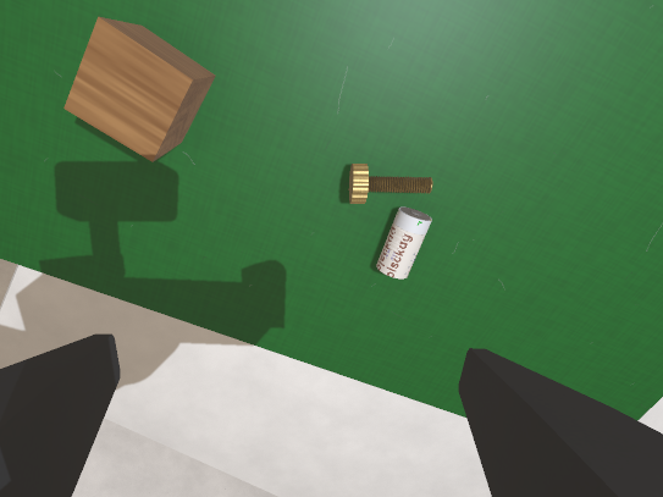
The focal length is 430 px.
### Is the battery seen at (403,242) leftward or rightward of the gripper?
Right.

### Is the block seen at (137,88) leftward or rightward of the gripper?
Left.

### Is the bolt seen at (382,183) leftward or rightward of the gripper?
Right.

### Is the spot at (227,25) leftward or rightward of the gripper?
Left.

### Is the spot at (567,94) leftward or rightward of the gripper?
Right.

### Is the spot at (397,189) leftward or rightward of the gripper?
Right.

